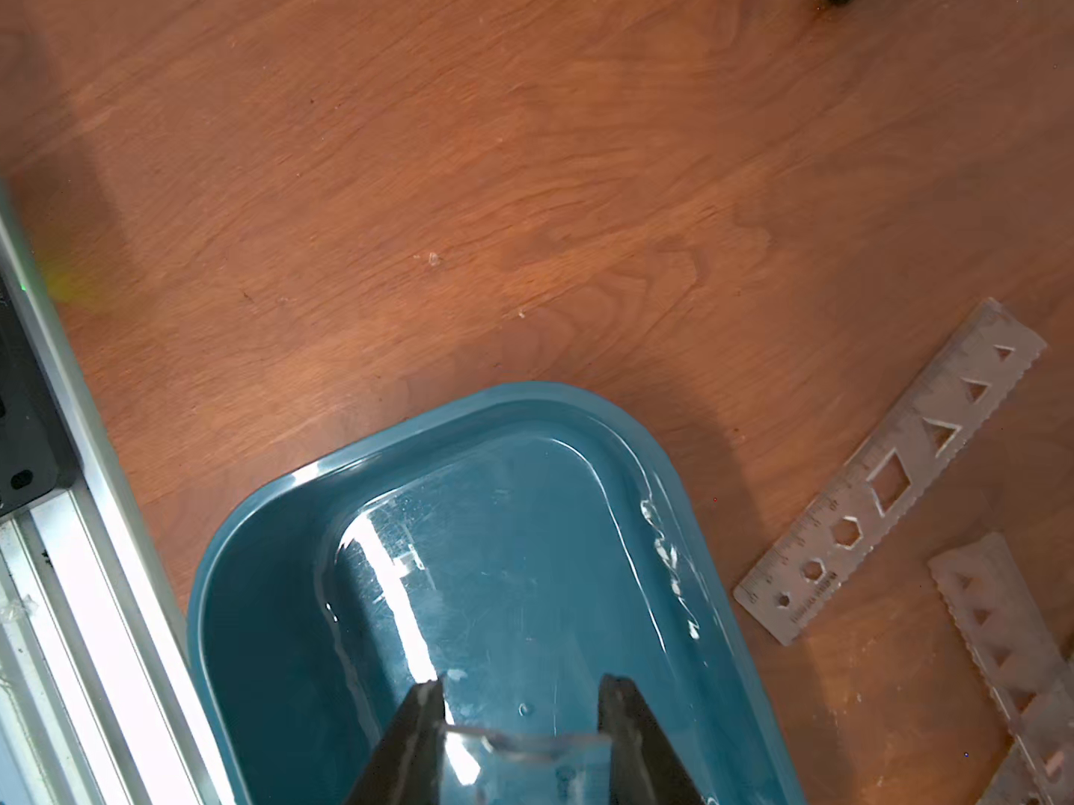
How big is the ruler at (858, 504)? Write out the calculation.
Actual size ≈ 16.1 cm
Endpoints: (759, 620), (1017, 322)
Size in pixels = √((1017 − 759)² + (620 − 322)²) = 394 px
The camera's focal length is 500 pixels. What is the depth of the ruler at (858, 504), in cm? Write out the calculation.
Depth = focal length × actual size ÷ size in pixels = 500 × 16.1 ÷ 394 = 20.4 cm
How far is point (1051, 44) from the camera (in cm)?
21.2
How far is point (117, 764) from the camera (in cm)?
22.8
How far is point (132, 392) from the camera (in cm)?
22.5
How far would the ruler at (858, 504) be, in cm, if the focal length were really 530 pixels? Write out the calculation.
Depth = focal length × actual size ÷ size in pixels = 530 × 16.1 ÷ 394 = 21.7 cm
